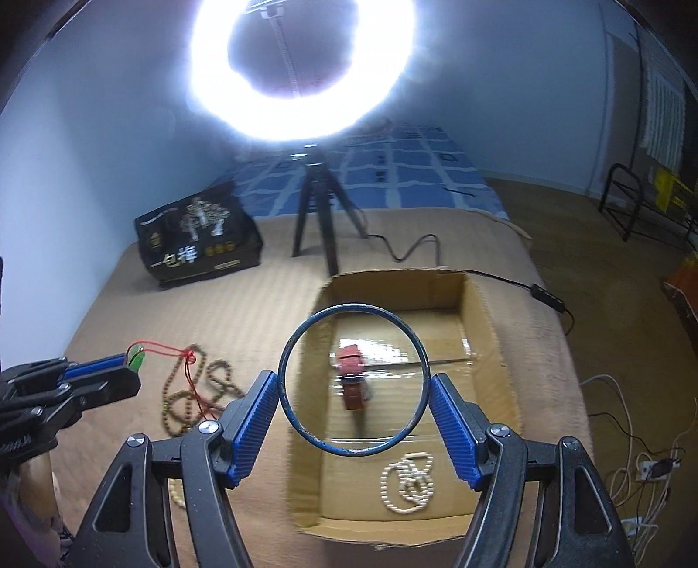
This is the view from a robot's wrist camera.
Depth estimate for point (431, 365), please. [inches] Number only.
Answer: 10.9
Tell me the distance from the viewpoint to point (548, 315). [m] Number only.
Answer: 0.309
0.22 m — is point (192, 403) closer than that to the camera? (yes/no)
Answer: No
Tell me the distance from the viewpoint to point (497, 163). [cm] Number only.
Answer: 131.9
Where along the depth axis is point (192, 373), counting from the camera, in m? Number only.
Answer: 0.308
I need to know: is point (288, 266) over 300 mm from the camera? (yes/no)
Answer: Yes
